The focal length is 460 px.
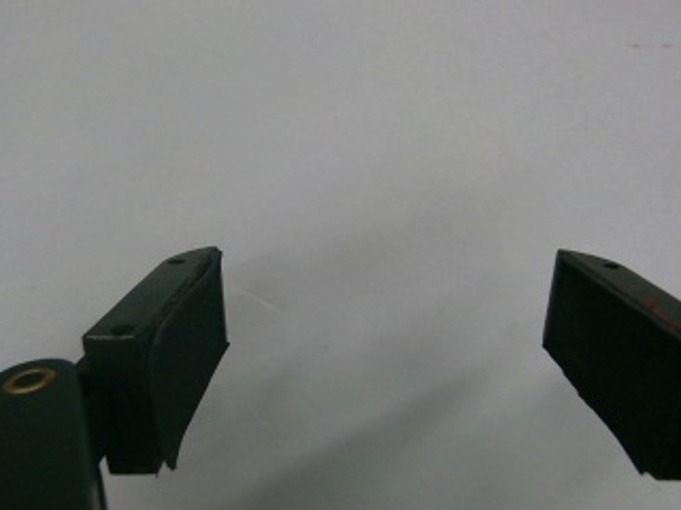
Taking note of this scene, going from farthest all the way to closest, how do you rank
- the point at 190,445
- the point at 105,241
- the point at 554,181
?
the point at 554,181 > the point at 105,241 > the point at 190,445

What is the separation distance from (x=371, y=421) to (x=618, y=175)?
0.122 metres

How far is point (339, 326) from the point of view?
13.1cm

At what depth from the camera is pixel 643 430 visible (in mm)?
73

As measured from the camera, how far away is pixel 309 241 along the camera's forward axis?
14.2 cm

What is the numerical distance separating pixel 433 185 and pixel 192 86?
0.306 ft

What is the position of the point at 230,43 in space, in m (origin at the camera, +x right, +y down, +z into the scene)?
(-0.042, -0.082, 0.177)

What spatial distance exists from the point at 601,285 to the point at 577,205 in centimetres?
8.5

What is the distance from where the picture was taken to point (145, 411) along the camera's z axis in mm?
65

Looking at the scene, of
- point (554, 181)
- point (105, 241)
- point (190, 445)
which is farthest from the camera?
point (554, 181)

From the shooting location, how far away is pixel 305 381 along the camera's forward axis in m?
0.124

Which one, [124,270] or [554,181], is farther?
[554,181]

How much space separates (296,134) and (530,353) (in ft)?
0.337

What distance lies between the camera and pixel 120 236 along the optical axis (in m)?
0.139

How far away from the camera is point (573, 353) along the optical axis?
0.090 metres

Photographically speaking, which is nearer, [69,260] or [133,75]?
[69,260]

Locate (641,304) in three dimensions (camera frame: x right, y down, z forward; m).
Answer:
(0.048, 0.008, 0.073)

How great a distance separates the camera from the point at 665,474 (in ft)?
0.229

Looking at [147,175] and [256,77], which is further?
[256,77]

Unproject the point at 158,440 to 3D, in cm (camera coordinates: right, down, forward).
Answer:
(-2.6, 2.7, 6.6)

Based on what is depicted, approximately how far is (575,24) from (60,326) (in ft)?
0.739

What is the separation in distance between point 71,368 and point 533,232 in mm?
133

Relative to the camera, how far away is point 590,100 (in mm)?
177
